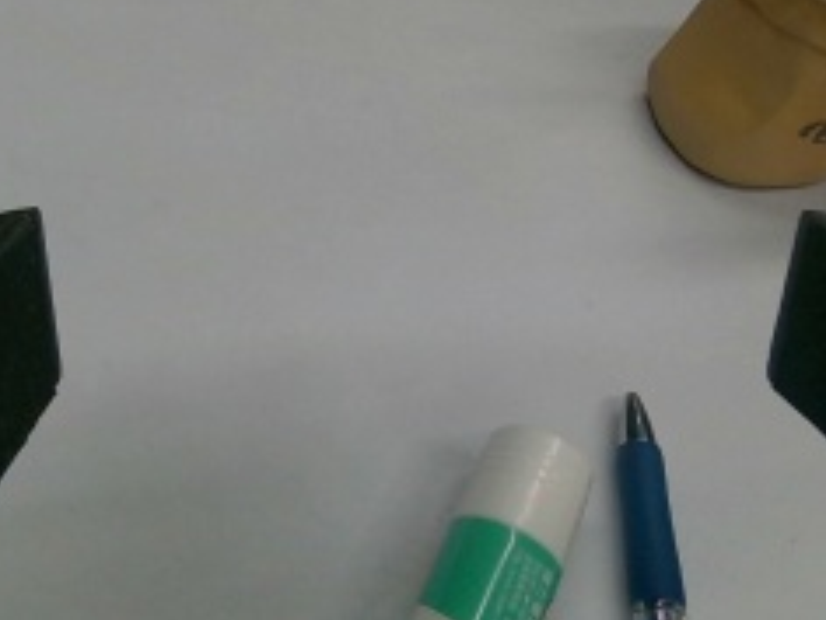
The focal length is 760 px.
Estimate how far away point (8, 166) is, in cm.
22.4
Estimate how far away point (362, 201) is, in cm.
24.3
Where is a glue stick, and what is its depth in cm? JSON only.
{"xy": [516, 520], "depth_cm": 16.0}
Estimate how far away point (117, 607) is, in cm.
15.6
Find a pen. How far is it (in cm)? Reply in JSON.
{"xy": [656, 576], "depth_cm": 17.3}
